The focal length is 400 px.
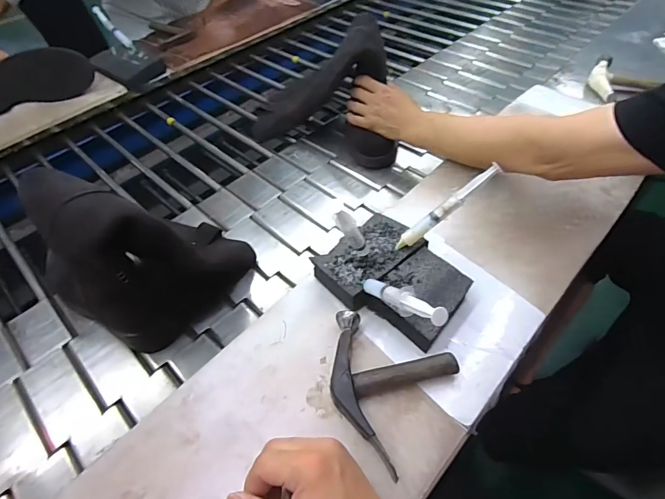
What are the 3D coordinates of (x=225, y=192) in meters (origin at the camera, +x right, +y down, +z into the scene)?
(-0.194, -0.102, 0.713)

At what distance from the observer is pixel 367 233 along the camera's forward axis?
20.34 inches

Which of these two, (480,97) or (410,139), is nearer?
(410,139)

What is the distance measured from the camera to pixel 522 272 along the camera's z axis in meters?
0.50

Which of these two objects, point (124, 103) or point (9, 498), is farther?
point (124, 103)

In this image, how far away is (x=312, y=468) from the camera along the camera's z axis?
29.5cm

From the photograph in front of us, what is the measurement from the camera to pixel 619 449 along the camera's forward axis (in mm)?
758

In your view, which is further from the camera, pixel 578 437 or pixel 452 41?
pixel 452 41

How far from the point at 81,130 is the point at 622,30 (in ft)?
4.27

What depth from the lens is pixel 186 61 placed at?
3.182 feet

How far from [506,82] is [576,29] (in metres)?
0.35

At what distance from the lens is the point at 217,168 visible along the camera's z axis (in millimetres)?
1133

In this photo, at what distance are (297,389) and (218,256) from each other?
0.24 meters

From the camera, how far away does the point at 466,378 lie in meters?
0.42

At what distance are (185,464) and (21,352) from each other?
0.31 meters

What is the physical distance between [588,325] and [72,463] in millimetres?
1058

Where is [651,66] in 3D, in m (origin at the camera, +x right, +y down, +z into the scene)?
(0.676, -0.387, 0.838)

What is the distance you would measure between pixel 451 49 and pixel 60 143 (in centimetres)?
96.6

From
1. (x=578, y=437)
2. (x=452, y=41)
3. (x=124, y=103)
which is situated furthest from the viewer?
(x=452, y=41)

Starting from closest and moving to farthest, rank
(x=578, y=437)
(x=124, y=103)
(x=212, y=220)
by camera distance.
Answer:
(x=212, y=220) < (x=578, y=437) < (x=124, y=103)

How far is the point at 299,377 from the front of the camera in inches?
16.93

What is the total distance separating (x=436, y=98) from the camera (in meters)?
0.88

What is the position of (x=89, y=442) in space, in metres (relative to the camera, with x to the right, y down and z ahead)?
(-0.278, 0.221, 0.454)
